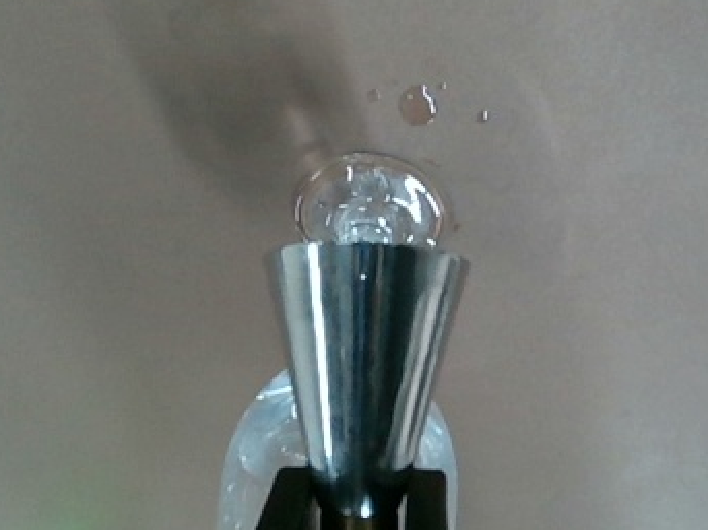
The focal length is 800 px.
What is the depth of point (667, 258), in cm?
38.5
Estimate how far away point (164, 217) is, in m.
0.375
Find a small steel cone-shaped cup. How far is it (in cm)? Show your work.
Pixel: (364, 308)
Endpoints: (367, 244), (367, 516)
Size in the image = 516 − 244 = 272 px
Real size ≈ 4.9 cm
Distance = focal length × real size ÷ size in the image = 800 × 4.9 ÷ 272 = 14.4 cm
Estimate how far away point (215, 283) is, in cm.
40.2
